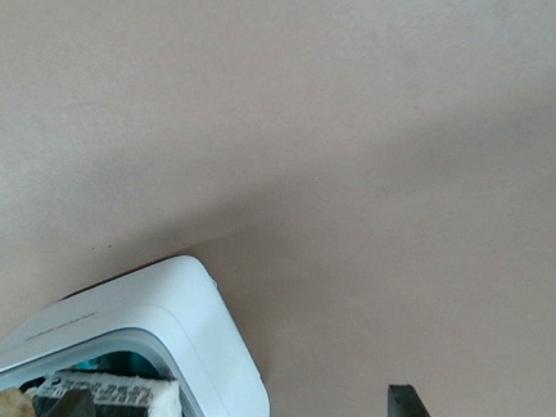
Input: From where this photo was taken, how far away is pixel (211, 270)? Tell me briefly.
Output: From where the picture was taken, pixel (211, 270) is about 0.355m away.
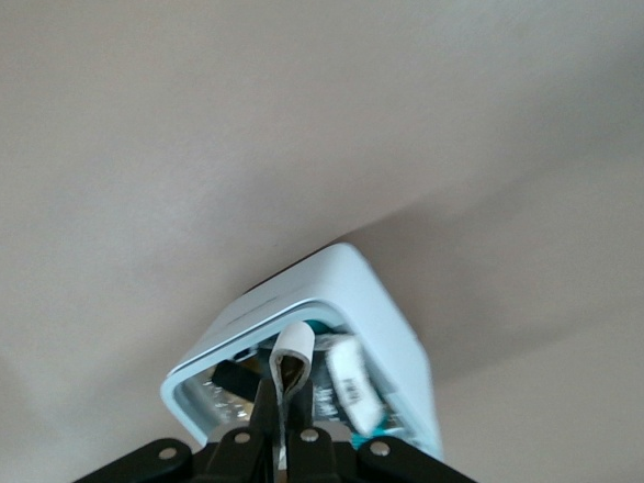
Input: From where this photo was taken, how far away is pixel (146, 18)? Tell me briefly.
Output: From where the picture was taken, pixel (146, 18) is about 0.320m away.
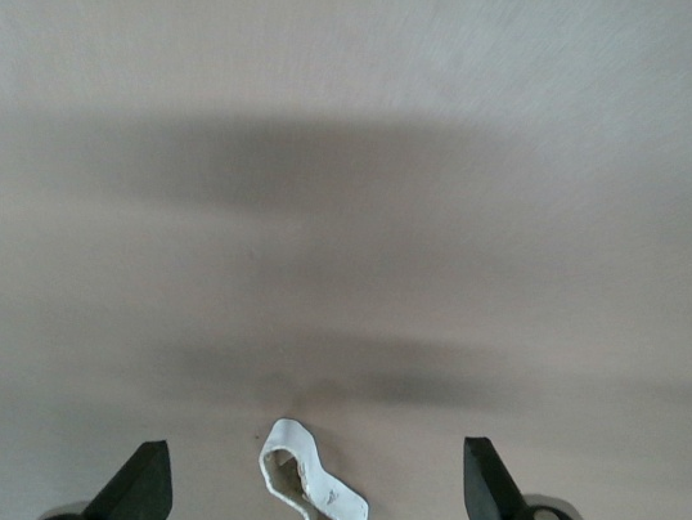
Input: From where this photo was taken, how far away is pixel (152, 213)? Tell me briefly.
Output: From where the picture was taken, pixel (152, 213) is about 0.193m away.
